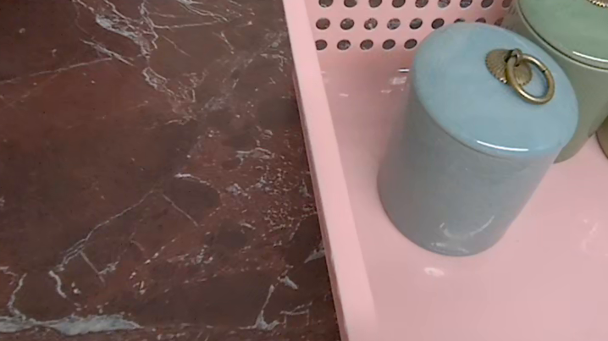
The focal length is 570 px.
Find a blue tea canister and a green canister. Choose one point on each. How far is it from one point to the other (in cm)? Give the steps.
Blue tea canister: at (490, 112), depth ≈ 24.4 cm
Green canister: at (575, 10), depth ≈ 30.1 cm
Difference across the image ≈ 7.7 cm
Depth difference = 30.1 − 24.4 = 5.7 cm
Straight-line distance = √(difference across the image² + depth difference²) = √(7.7² + 5.7²) = 9.6 cm
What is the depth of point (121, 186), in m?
0.291
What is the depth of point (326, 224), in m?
0.206
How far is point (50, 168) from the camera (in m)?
0.289
